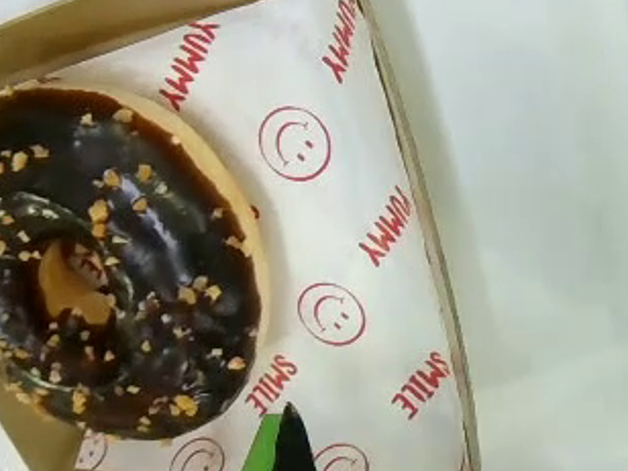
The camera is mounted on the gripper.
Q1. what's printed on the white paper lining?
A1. it has red smiley faces and the words yummy and smile printed on it.

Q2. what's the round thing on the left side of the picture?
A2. it's a donut with dark chocolate icing and crunchy bits on top.

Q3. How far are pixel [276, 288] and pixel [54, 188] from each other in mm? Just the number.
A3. 60

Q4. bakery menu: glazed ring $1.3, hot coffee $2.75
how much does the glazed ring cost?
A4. $1.3

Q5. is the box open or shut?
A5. the box is open, so you can see what's inside.

